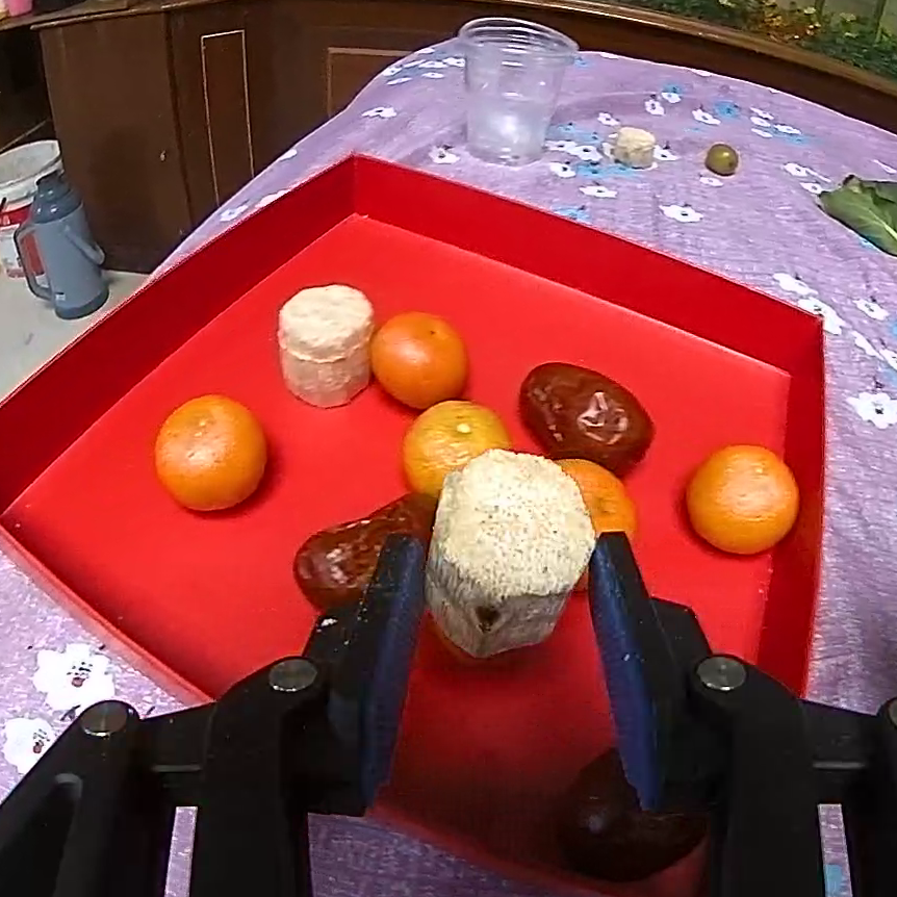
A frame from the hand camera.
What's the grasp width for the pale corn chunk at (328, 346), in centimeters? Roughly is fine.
about 3 cm
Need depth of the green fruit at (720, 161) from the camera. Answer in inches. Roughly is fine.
about 17 in
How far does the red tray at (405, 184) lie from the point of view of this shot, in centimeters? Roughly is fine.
about 29 cm
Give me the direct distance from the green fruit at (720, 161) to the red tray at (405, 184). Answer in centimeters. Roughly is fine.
about 27 cm
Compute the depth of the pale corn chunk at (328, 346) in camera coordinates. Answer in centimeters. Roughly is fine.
about 20 cm
